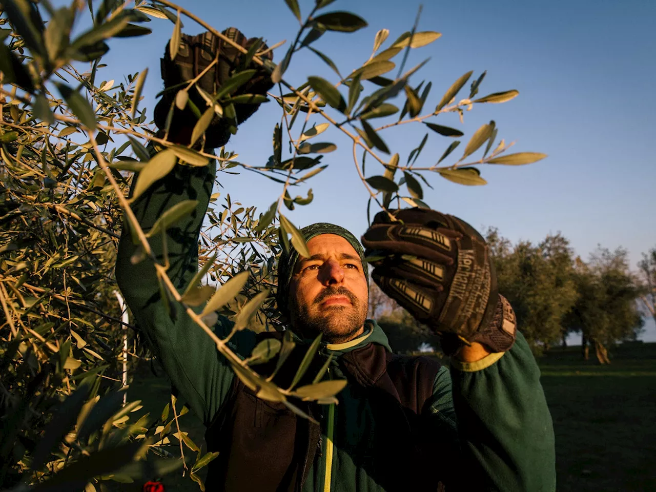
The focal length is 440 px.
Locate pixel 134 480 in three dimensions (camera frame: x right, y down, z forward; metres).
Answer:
(-0.51, 0.62, 1.16)

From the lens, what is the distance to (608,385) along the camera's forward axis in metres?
20.6

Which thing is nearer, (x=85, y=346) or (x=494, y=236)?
(x=85, y=346)

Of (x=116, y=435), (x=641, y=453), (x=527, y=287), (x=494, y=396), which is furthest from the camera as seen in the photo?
(x=527, y=287)

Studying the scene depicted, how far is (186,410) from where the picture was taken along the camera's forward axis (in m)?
2.24

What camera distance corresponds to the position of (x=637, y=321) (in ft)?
117

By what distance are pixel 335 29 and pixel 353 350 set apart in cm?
195

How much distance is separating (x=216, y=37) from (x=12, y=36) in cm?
116

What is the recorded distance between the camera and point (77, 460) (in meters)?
0.79

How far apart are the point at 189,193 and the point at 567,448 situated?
12.4 meters

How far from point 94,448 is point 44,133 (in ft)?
4.03

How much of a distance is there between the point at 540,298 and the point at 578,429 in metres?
18.2

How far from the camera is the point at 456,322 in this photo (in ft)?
5.09

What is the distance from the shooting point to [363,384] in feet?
7.98

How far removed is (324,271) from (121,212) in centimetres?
133

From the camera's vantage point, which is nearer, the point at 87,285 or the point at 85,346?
the point at 85,346

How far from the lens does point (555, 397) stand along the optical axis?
17750 millimetres

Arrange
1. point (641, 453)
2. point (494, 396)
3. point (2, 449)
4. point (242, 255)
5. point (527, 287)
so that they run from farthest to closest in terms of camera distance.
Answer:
point (527, 287) > point (641, 453) > point (242, 255) > point (494, 396) > point (2, 449)

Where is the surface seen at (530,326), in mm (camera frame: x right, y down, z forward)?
(13465, 5376, 29438)

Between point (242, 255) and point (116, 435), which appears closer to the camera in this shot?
point (116, 435)

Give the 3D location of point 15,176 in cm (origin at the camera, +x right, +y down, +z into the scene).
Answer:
(-137, -31, 193)

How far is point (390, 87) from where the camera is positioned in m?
0.94

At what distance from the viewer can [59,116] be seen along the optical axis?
96 cm
